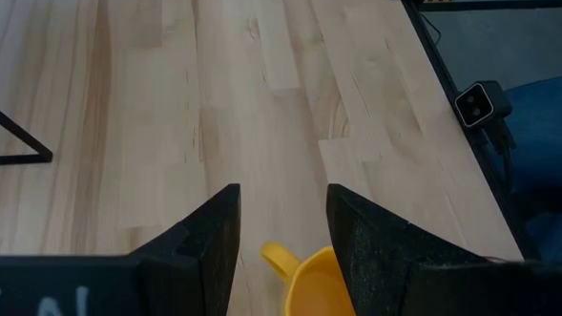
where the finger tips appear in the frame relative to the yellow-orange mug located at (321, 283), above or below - above
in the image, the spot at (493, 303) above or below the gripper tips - below
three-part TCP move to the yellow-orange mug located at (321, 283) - right: 4.9 cm; down: 17.4 cm; forward: 14.3 cm
